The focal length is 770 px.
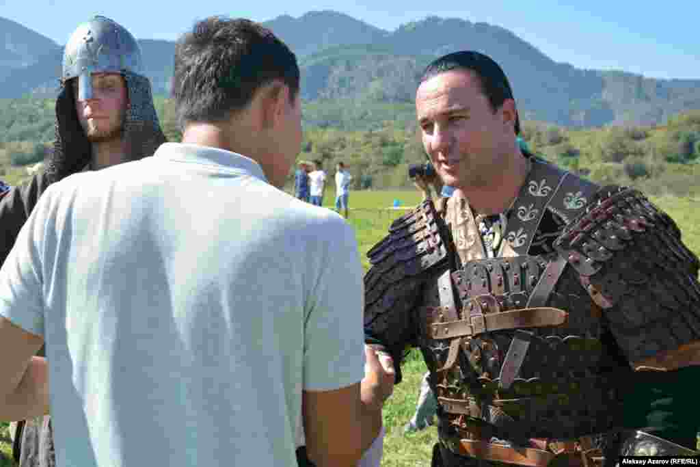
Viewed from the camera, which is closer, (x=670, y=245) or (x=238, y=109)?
(x=238, y=109)

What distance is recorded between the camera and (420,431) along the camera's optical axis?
580 cm

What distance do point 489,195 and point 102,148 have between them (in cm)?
154

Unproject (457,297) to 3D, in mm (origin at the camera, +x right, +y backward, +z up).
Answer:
(376, -2695, -222)

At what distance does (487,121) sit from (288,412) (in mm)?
1492

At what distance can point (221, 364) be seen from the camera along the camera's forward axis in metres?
1.55

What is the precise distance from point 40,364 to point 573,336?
1578mm

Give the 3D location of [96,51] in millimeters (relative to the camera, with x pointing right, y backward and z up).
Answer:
(-1026, -3125, 736)

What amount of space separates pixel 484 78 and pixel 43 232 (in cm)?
168

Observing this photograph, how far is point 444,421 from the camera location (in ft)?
9.08

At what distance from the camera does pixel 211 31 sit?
5.73 feet

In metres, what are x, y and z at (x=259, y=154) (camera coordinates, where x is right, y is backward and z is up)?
(-0.20, -1.74, 0.18)

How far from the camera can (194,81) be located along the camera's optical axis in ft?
5.62

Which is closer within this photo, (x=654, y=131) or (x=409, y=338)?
(x=409, y=338)

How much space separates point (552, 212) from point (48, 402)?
5.61 feet

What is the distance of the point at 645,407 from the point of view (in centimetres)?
243

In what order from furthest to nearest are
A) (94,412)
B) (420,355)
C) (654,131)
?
(654,131), (420,355), (94,412)

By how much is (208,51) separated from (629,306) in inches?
59.1

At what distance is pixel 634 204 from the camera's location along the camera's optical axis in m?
2.56

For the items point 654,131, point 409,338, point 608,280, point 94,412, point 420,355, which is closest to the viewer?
point 94,412

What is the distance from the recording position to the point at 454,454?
2742 mm

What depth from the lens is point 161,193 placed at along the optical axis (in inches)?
62.8
